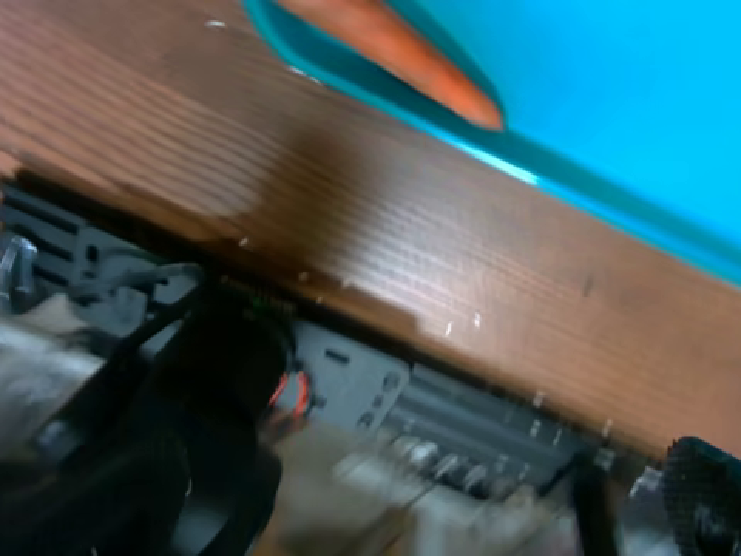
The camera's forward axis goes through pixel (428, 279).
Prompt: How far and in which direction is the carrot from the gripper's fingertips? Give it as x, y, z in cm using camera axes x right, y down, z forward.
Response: (-2.8, -14.1, 11.4)

